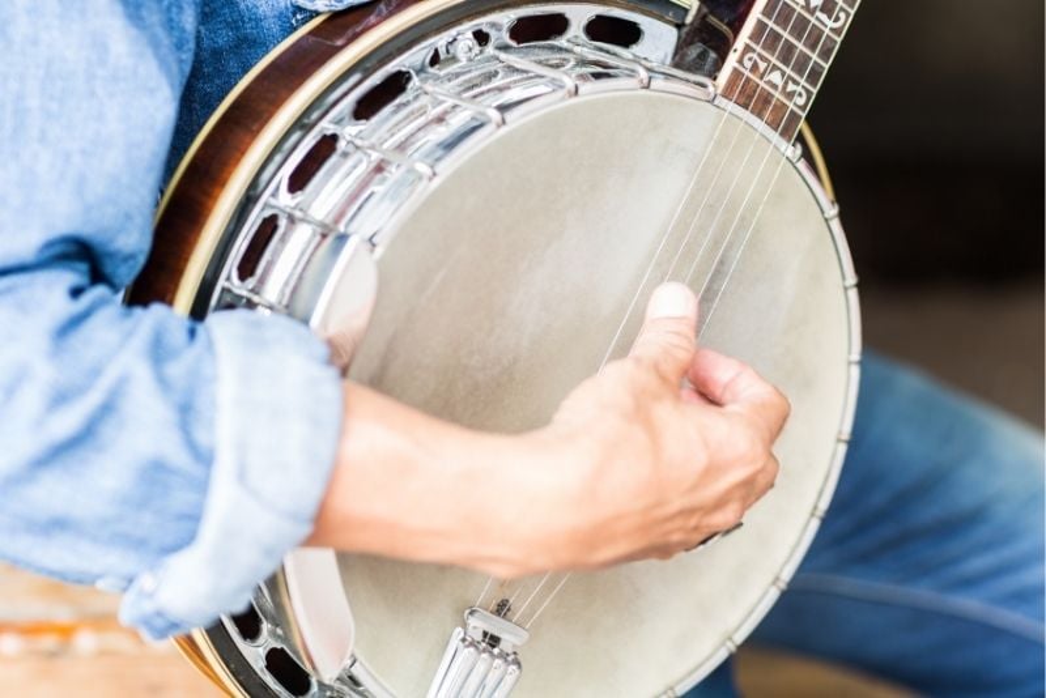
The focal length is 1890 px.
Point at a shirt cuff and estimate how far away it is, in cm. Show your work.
Pixel: (249, 473)
Edge pixels: (186, 630), (306, 327)
Size in the image = √((306 - 186)² + (630 - 327)²) = 326 px
True size ≈ 13.5 cm
Distance = focal length · true size / size in the image = 1890 · 13.5 / 326 = 78.3 cm
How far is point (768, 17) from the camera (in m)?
0.992
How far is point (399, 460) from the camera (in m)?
0.794
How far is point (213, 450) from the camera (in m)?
0.786
